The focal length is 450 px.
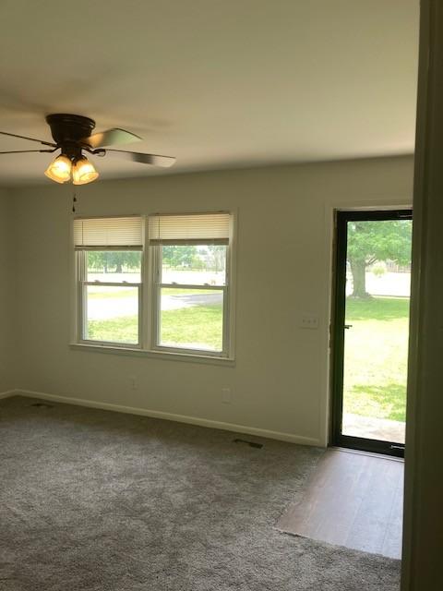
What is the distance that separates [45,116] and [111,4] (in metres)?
1.37

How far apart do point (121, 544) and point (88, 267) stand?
10.8 ft

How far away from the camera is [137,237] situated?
485cm

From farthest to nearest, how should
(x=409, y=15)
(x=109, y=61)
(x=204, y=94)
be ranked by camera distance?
(x=204, y=94), (x=109, y=61), (x=409, y=15)

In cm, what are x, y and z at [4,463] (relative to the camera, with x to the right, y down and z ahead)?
(-175, 135, 363)

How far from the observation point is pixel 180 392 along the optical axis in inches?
185

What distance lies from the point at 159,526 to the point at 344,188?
302cm

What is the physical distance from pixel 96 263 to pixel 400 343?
10.9 feet

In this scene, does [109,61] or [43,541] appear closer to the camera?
[109,61]

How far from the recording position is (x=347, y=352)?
419cm

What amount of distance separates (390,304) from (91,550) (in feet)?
9.89

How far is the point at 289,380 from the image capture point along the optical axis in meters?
4.24

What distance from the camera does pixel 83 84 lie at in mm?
2270

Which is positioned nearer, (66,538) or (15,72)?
(15,72)

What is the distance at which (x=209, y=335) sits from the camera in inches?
183

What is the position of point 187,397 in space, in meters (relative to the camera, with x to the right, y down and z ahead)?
(-0.35, 1.06, 4.68)

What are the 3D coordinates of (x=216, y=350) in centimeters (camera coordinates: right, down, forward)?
(-5, 56, 460)

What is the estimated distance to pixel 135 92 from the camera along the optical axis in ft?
7.81

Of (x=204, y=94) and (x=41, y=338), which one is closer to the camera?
(x=204, y=94)

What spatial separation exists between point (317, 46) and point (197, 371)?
3.36 metres

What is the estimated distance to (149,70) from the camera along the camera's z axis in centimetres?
212

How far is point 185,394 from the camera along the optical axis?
15.4ft

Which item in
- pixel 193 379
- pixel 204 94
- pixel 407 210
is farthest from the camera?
pixel 193 379
